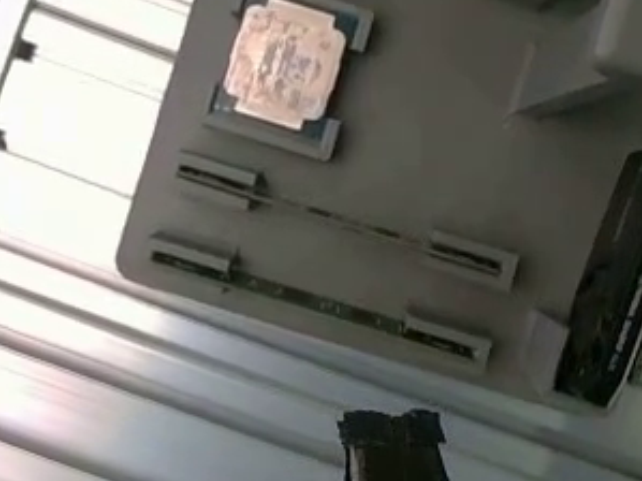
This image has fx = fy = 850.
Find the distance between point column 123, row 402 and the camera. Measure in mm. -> In camera coordinates, point column 123, row 402 has a depth of 377 mm.
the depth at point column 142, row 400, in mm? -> The distance between the lens and point column 142, row 400 is 376 mm.
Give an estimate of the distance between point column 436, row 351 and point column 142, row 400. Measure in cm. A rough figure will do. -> Measured point to point, point column 436, row 351 and point column 142, row 400 are 13 cm apart.
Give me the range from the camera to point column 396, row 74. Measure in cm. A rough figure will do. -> Point column 396, row 74 lies at roughly 35 cm from the camera.
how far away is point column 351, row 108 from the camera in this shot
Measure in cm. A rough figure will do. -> Point column 351, row 108 is at a depth of 35 cm.
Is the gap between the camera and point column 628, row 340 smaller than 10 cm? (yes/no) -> No.
